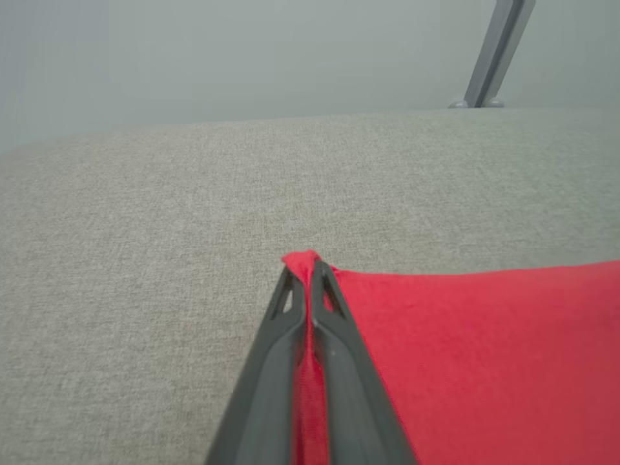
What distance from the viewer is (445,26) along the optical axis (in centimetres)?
48.8

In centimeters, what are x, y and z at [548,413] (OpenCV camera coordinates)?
(8.5, 6.5, 10.5)

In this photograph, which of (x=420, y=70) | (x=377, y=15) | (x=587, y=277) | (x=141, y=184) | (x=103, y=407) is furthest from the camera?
(x=420, y=70)

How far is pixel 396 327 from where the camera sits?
0.420ft

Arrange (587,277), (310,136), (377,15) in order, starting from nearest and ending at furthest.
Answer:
(587,277)
(310,136)
(377,15)

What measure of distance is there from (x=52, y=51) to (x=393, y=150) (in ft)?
1.806

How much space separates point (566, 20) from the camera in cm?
49.2

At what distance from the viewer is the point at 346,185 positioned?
0.210 meters

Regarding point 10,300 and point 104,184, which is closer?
point 10,300

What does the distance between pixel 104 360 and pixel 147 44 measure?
50.6cm

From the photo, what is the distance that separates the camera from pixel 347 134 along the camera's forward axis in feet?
0.867

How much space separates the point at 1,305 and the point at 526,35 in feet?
2.368

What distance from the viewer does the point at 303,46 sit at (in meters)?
0.494

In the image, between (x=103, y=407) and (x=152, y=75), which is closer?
(x=103, y=407)

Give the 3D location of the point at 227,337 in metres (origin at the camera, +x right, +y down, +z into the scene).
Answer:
(-0.037, 0.047, 0.139)

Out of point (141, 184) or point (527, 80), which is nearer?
point (141, 184)

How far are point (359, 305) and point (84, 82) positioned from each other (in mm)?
601

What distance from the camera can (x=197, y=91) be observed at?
0.532 meters

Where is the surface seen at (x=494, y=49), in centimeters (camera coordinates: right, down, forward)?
(30.6, -30.5, 52.1)

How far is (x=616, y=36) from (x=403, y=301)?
2.312 ft

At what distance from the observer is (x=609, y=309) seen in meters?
0.131

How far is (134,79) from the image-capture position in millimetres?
512

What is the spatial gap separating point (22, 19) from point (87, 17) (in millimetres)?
93
